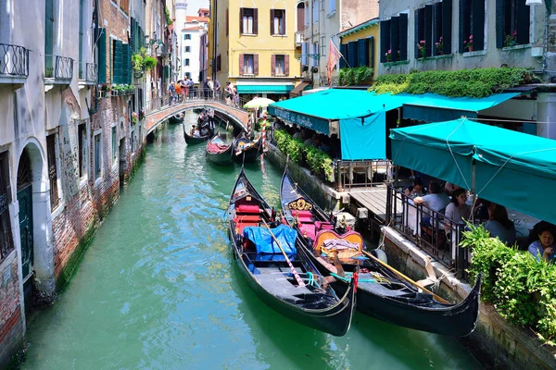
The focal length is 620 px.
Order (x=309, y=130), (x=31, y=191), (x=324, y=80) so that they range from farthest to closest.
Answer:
(x=324, y=80)
(x=309, y=130)
(x=31, y=191)

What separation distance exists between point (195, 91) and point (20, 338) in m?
19.7

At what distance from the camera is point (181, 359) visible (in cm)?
638

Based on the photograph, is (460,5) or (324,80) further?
(324,80)

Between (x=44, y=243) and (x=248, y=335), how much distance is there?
100 inches

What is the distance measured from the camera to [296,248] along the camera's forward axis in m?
8.61

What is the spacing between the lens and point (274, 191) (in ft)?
52.0

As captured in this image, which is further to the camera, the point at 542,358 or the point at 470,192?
the point at 470,192

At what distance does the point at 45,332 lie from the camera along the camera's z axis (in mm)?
6695

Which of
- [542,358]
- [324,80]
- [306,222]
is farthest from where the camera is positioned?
[324,80]

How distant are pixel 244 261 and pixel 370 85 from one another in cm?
924

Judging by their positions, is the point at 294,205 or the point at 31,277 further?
the point at 294,205

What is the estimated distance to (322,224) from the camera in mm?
9359

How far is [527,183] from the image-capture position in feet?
17.9

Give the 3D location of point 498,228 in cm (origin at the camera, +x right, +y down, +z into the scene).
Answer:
(224, 44, 629)

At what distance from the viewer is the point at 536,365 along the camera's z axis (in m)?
4.95

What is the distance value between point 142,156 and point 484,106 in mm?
13809

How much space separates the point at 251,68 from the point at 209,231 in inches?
727

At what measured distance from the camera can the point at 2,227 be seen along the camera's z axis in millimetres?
5688

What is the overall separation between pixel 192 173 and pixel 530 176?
1402 centimetres

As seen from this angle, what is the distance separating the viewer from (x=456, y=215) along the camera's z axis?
719cm

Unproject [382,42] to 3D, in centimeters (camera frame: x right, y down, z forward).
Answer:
(246, -338, 1459)

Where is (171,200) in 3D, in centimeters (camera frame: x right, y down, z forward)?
(-247, 36, 1440)
